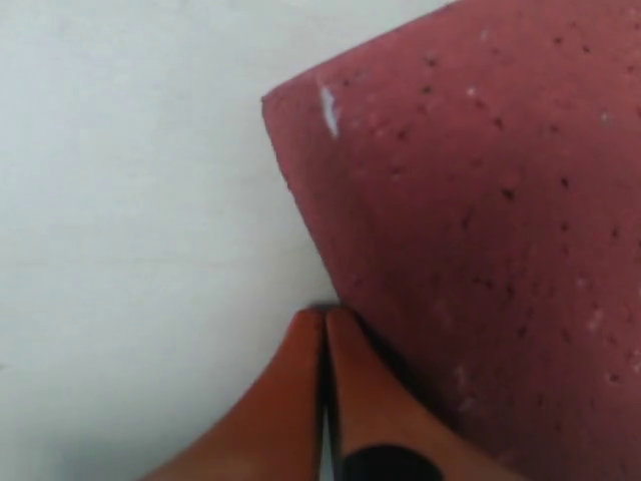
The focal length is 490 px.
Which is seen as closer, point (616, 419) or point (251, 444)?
point (251, 444)

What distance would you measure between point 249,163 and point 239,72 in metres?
0.021

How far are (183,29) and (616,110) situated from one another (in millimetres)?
89

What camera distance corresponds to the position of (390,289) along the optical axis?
0.088m

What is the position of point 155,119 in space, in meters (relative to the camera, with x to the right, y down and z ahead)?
(-0.037, -0.022, 0.111)

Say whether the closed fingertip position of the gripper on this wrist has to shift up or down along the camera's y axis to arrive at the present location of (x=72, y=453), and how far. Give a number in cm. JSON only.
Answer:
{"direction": "down", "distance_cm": 2.3}

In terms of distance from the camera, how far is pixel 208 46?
0.112 metres

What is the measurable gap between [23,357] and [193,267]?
0.040 m

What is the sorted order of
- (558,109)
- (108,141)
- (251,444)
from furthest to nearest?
(108,141) > (558,109) > (251,444)

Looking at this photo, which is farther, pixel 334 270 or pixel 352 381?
pixel 334 270

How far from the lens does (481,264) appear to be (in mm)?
85

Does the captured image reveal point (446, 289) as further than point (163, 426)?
No

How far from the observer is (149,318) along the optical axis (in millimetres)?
116

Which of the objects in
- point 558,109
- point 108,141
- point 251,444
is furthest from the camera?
point 108,141

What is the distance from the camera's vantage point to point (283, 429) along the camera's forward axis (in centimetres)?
7.0

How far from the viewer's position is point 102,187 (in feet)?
0.360

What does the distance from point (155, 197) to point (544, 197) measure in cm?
8.1

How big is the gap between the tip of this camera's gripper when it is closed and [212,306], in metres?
0.030

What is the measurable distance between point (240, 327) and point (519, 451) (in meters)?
0.067

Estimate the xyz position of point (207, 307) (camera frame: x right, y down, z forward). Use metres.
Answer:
(-0.027, 0.022, 0.121)

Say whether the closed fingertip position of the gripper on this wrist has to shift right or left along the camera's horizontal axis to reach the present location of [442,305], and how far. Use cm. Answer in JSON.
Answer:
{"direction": "right", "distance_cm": 1.9}

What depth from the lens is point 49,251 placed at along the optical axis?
0.108 metres

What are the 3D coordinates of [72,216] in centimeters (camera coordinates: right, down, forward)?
(-5.4, 0.0, 10.8)

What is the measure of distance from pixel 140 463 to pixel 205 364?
2.8 centimetres

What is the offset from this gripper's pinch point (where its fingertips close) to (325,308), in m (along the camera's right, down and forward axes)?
(0.000, -0.008, 0.010)

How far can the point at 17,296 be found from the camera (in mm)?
107

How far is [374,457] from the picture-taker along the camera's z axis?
62 millimetres
